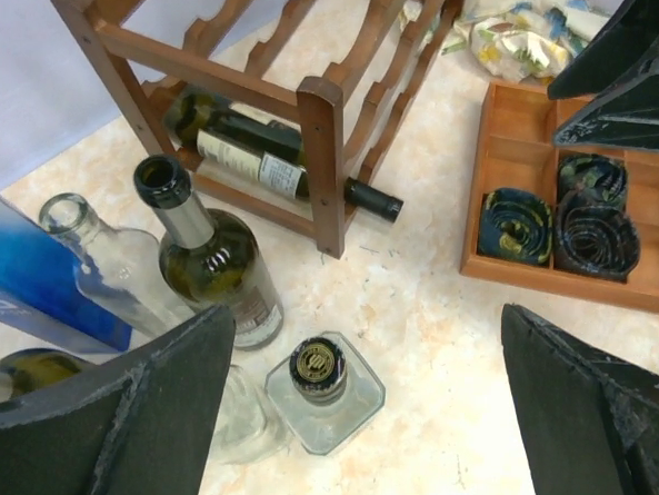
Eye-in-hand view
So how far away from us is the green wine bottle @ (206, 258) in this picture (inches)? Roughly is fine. 14
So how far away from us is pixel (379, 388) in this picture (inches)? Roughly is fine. 13
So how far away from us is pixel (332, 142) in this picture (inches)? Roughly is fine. 14
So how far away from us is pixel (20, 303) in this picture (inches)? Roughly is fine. 15
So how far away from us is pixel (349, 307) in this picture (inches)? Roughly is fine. 21
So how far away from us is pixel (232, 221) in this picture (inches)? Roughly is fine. 14
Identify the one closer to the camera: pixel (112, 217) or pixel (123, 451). pixel (123, 451)
